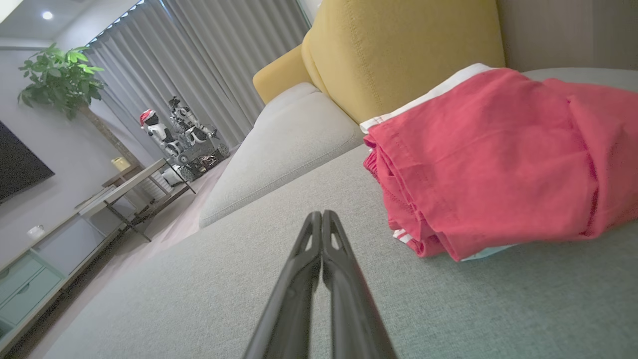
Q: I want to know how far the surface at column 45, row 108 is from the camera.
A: 8.1ft
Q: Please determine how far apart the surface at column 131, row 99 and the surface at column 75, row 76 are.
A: 2.7ft
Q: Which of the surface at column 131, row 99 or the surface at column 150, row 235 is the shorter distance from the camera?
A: the surface at column 150, row 235
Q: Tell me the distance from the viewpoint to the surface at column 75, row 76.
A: 8.3ft
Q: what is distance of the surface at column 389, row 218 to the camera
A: 0.7ft
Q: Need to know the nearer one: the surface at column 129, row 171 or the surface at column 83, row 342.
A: the surface at column 83, row 342
